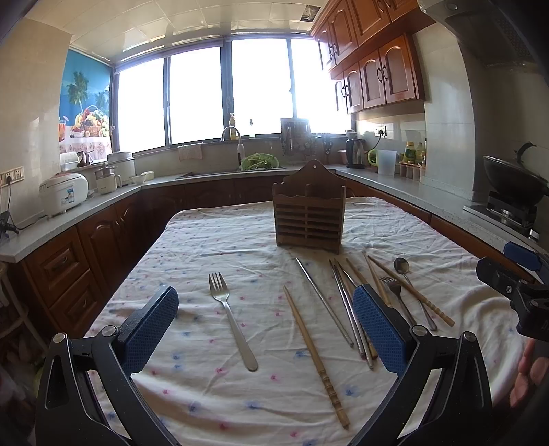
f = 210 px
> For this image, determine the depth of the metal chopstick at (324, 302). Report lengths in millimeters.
Close to 286 mm.
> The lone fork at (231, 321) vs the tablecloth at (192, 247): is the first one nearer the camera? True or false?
True
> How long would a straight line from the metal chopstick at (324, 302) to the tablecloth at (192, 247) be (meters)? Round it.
I'd say 0.33 m.
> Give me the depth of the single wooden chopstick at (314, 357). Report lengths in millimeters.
200 mm from the camera.
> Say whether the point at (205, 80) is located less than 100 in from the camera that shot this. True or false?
True
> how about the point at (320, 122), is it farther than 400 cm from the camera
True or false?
False
